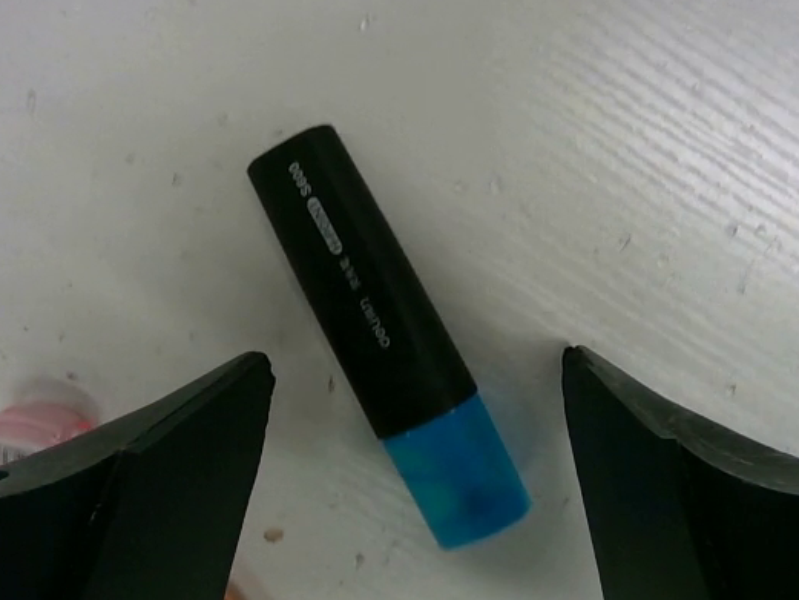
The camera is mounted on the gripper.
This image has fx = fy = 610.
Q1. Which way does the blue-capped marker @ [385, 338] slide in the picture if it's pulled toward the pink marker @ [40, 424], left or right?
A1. Left.

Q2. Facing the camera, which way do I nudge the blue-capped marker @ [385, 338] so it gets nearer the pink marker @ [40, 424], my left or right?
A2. Right.

